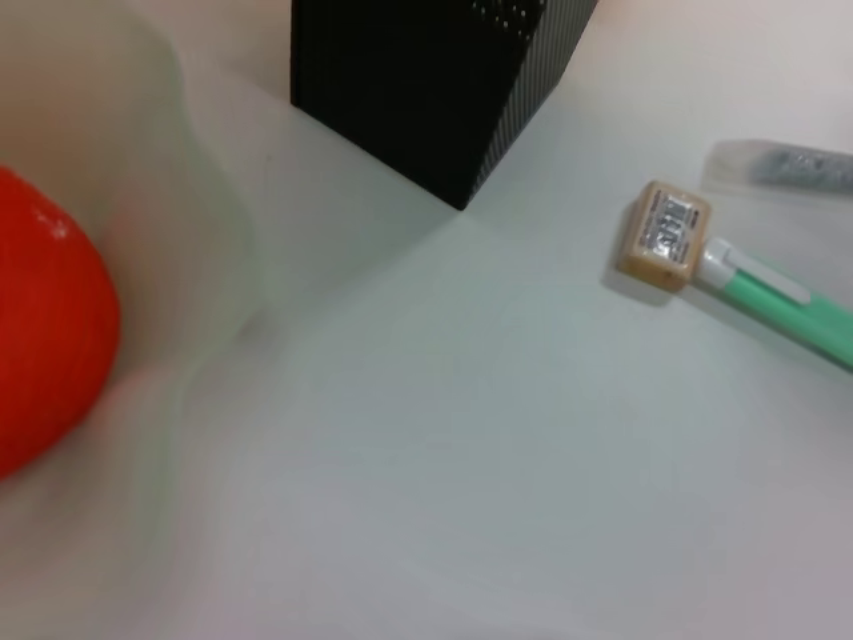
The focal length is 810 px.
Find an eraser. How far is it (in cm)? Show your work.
Position in the image: (665, 238)
Opposite edges: (647, 283), (685, 192)
Size in the image = sqrt((685 - 647)^2 + (283 - 192)^2) = 99 px
Real size ≈ 3.4 cm
Distance from the camera = focal length * real size / size in the image = 810 * 3.4 / 99 = 27.8 cm
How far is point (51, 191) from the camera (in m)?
0.241
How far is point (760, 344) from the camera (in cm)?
27.1
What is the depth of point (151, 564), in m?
0.215
